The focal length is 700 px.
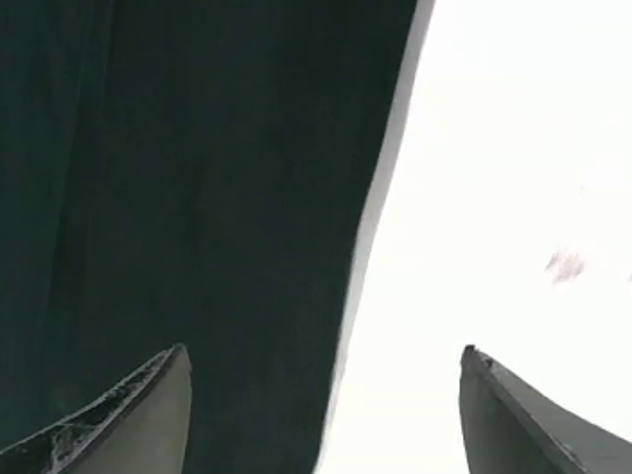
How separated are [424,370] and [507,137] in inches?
3.18

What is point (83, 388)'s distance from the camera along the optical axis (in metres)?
0.29

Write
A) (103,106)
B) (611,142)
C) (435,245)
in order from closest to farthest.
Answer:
(611,142), (435,245), (103,106)

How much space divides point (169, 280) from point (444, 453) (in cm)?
11.5

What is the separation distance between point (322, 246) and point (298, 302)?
2.2 centimetres

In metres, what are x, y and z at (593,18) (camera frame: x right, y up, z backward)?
(0.076, 0.059, -0.191)

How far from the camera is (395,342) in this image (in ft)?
0.77

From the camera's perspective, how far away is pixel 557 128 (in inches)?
7.89

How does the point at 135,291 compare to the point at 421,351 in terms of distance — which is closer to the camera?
the point at 421,351

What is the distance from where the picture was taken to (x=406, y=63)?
21.3 cm

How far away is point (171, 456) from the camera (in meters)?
0.13

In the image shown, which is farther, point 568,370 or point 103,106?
point 103,106

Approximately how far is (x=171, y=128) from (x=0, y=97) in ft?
0.25

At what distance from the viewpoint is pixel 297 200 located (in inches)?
9.09

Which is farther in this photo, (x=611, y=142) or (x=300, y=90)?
(x=300, y=90)

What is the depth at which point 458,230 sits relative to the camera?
8.57 inches

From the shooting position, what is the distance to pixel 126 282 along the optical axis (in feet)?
0.87

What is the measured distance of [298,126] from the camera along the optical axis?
22.5cm

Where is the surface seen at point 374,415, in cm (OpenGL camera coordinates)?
(2.1, -6.3, -24.3)

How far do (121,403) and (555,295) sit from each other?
0.472 feet

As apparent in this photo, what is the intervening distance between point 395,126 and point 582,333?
8.5cm

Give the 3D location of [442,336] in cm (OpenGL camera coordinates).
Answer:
(4.1, -3.3, -22.7)

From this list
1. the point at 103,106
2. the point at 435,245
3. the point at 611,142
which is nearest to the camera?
the point at 611,142
